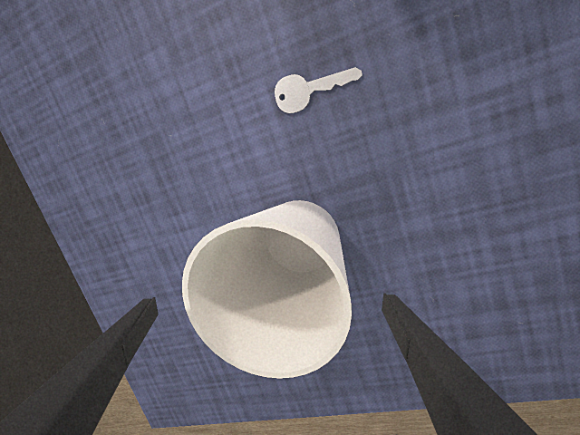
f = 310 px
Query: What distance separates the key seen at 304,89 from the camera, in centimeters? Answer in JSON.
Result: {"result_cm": 19.6}
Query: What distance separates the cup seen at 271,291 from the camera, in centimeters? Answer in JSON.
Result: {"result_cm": 20.5}
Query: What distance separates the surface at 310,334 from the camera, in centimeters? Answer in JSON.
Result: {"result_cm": 16.5}
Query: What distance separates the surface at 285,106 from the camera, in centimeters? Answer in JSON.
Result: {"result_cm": 20.1}
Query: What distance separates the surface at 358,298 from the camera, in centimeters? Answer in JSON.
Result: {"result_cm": 22.9}
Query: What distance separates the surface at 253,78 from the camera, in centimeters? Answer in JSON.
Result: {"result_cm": 20.4}
